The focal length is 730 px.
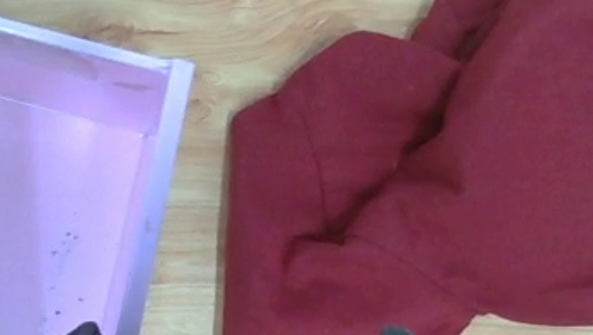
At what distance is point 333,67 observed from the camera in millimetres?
389

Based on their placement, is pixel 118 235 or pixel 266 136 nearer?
pixel 118 235

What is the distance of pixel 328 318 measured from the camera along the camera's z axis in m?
0.363

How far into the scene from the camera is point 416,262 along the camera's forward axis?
0.378m

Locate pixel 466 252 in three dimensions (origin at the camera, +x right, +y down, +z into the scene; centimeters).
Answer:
(8.9, 4.5, 38.6)

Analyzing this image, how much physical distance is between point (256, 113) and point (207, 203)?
0.174 feet

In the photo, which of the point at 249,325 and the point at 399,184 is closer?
the point at 249,325

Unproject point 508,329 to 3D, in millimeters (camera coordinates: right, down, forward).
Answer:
(120, 92, 412)

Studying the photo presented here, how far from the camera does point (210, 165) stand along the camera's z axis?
382 mm

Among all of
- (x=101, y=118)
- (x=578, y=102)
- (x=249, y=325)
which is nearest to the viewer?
(x=101, y=118)

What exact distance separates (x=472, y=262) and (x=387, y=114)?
0.297ft

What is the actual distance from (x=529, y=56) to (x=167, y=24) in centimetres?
18.5

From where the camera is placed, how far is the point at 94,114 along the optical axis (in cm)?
20.0

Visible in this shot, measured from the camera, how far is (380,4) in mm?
416

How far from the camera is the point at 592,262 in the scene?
419mm

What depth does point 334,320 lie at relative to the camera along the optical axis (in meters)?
0.364

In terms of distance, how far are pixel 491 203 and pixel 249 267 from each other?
0.430 ft

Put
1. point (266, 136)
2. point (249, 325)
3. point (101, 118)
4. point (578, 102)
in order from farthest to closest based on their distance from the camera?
1. point (578, 102)
2. point (266, 136)
3. point (249, 325)
4. point (101, 118)

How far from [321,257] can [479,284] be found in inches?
3.62

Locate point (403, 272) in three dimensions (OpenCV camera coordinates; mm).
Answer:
(55, 55, 376)

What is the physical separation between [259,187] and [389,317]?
9.4cm

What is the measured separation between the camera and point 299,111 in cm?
38.7
